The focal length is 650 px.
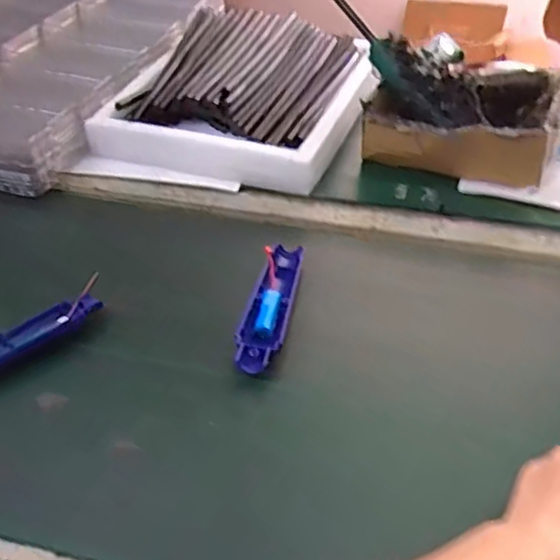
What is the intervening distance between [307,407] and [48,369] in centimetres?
22.8

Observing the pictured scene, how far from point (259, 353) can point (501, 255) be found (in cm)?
29.0

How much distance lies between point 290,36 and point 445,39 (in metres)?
0.219

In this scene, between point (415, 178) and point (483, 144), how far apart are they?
0.276ft

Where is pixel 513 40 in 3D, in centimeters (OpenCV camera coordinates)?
(72.6, -74.4, 207.8)

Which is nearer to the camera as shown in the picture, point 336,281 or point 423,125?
point 336,281

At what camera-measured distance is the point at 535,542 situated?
346 mm

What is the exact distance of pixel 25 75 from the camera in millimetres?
960

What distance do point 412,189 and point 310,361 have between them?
0.268 m

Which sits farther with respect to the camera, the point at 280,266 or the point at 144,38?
the point at 144,38

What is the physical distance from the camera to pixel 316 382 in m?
0.580

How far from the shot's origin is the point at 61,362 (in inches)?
22.07

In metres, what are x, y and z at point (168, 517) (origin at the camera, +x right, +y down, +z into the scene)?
(-0.093, 0.199, 0.535)

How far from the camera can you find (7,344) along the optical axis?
21.74 inches

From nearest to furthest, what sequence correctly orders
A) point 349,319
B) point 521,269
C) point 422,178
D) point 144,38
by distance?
point 349,319
point 521,269
point 422,178
point 144,38

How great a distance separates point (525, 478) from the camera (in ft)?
1.350

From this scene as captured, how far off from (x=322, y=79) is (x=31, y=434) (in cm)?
59.4

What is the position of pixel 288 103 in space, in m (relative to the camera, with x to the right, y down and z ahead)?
(0.011, -0.223, 0.836)

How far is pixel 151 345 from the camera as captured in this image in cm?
58.1

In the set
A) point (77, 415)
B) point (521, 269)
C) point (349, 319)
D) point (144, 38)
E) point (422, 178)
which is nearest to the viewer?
point (77, 415)

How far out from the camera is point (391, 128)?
725mm

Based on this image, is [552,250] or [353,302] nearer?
[353,302]

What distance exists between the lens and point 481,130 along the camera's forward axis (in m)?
0.696
